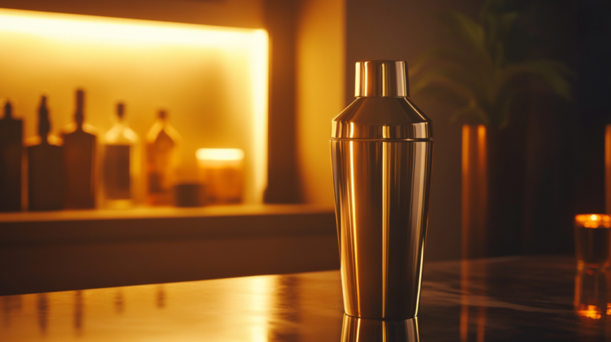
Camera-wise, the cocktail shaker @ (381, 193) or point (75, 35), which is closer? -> cocktail shaker @ (381, 193)
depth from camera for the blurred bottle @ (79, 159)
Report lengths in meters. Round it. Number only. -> 2.3
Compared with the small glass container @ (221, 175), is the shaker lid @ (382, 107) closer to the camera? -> Yep.
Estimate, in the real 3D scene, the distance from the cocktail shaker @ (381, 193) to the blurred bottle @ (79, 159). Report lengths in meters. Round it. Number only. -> 1.6
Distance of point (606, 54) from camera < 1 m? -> Nope.
